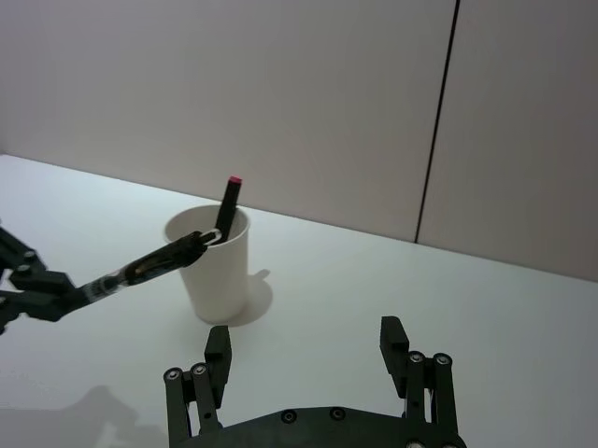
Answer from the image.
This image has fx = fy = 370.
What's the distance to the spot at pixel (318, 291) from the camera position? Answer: 0.460 m
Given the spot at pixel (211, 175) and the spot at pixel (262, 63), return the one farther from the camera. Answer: the spot at pixel (211, 175)
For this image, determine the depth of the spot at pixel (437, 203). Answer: 0.490 m
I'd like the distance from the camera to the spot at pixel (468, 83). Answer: 0.402 m
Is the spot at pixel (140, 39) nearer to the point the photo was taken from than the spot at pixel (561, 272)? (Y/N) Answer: N
